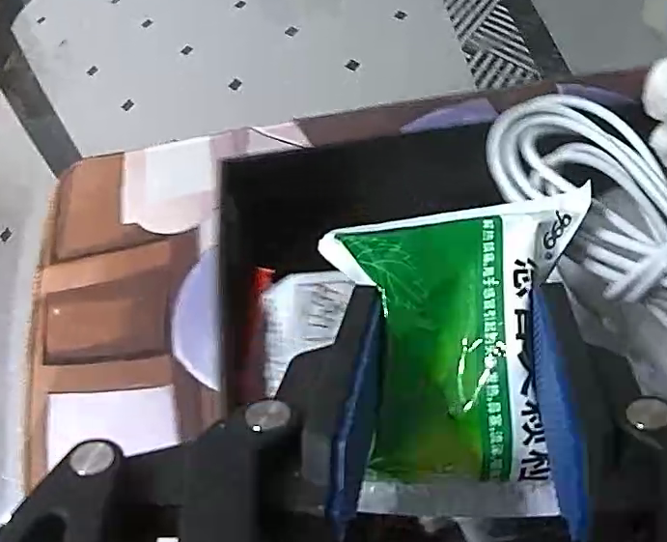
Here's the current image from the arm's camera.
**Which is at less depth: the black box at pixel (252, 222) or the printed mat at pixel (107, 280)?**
The black box is closest.

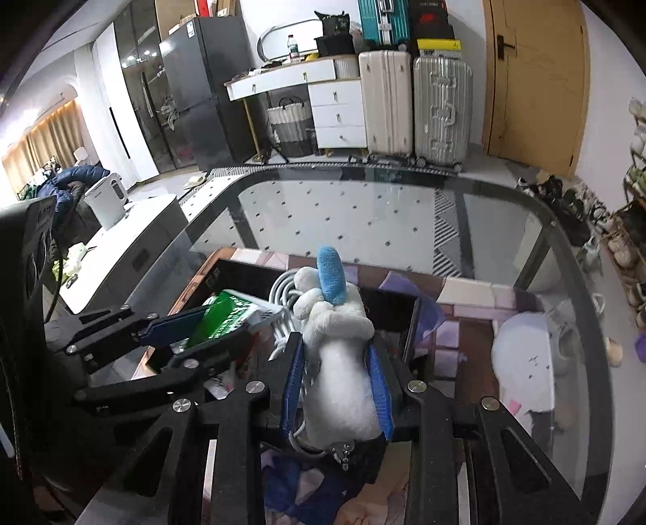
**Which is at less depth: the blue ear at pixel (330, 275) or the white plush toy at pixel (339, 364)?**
The white plush toy is closest.

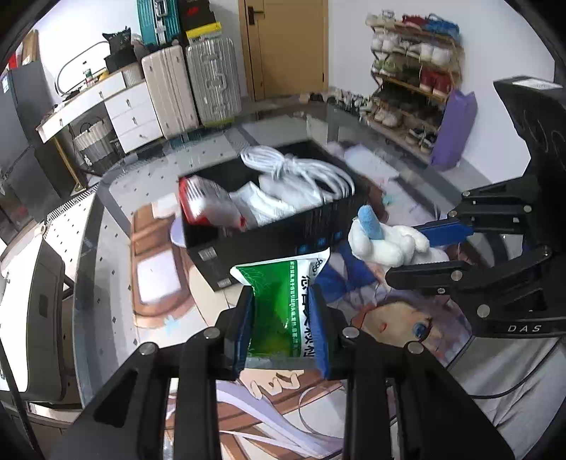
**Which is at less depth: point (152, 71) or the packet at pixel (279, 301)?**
The packet at pixel (279, 301) is closest.

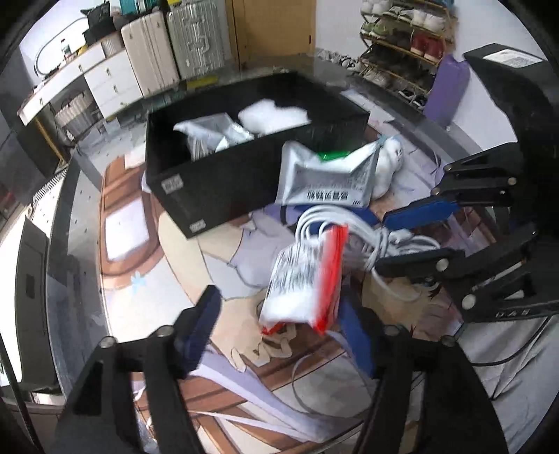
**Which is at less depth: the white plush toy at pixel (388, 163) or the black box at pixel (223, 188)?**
The black box is closest.

